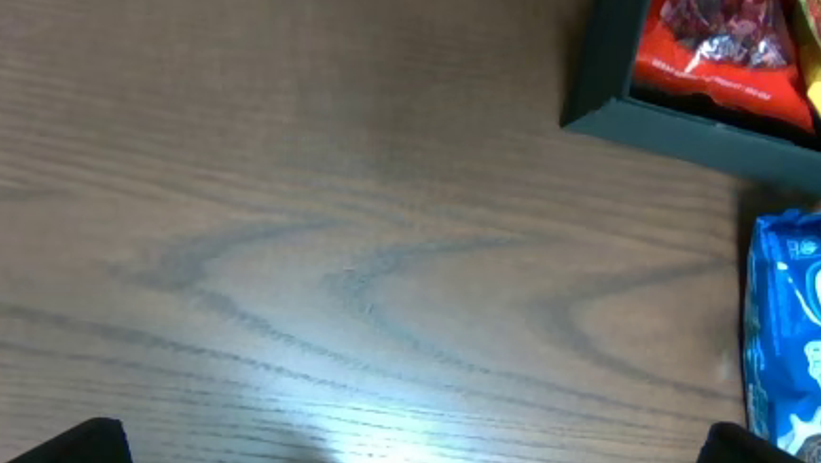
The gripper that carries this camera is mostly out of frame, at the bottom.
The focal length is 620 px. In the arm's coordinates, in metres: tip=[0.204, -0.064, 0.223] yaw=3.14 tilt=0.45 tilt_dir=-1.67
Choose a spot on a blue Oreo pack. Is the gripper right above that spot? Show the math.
Blue Oreo pack: at (797, 342)
Going straight down, the gripper lands at: (384, 296)
Offset right in the image ≈ 0.201 m
Offset up in the image ≈ -0.017 m
Image right, in the arm's axes = (cos(yaw), sin(yaw)) = (cos(3.14), sin(3.14)) = (-1.000, 0.002)
Image up, in the arm's axes = (-sin(yaw), cos(yaw)) = (-0.002, -1.000)
Move = offset right × image right + offset up × image up = 0.201 × (-1.000, 0.002) + (-0.017) × (-0.002, -1.000) = (-0.201, 0.017) m
Goal = tip + move = (0.204, -0.064) + (-0.201, 0.017) = (0.003, -0.047) m
Length of the move = √((-0.201)² + 0.017²) = 0.202 m
Lined up (within 0.02 m)? 0.202 ≥ 0.02, so no
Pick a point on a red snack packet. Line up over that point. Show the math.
Red snack packet: at (717, 52)
Going straight down, the gripper lands at: (384, 296)
Offset right in the image ≈ 0.156 m
Offset up in the image ≈ 0.122 m
Image right, in the arm's axes = (cos(yaw), sin(yaw)) = (cos(3.14), sin(3.14)) = (-1.000, 0.002)
Image up, in the arm's axes = (-sin(yaw), cos(yaw)) = (-0.002, -1.000)
Move = offset right × image right + offset up × image up = 0.156 × (-1.000, 0.002) + 0.122 × (-0.002, -1.000) = (-0.156, -0.122) m
Goal = tip + move = (0.204, -0.064) + (-0.156, -0.122) = (0.048, -0.186) m
Length of the move = √((-0.156)² + (-0.122)²) = 0.198 m
Lined up before moving (within 0.02 m)? 0.198 ≥ 0.02, so no
